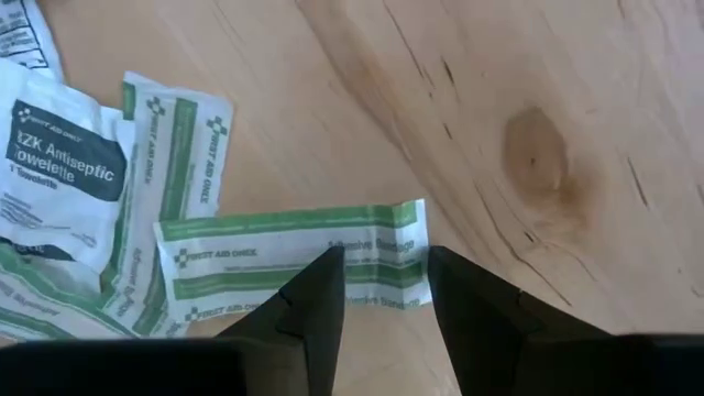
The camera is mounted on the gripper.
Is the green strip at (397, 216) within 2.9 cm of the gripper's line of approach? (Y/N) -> Y
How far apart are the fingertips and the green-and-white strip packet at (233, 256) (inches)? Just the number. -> 2
